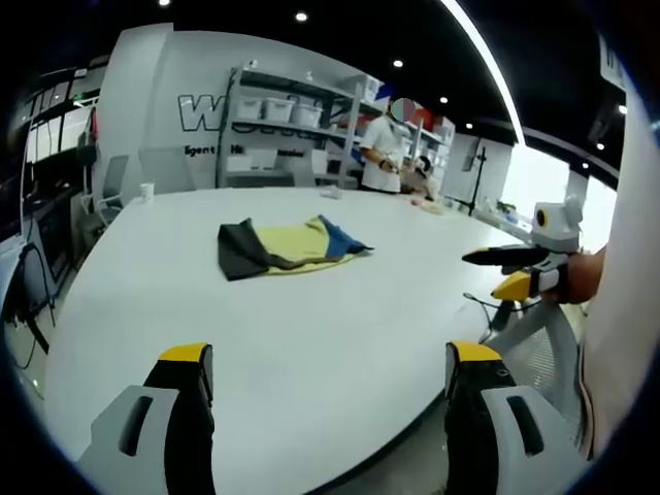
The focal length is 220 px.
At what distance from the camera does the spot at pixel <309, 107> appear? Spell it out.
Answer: seven feet
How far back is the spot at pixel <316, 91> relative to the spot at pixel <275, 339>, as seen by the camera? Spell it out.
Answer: seven feet
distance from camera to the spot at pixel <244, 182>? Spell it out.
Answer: seven feet
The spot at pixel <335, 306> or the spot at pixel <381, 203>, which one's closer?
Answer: the spot at pixel <335, 306>
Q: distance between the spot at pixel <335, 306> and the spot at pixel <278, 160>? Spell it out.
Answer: eight feet
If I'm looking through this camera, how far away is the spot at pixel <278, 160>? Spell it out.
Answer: eight feet
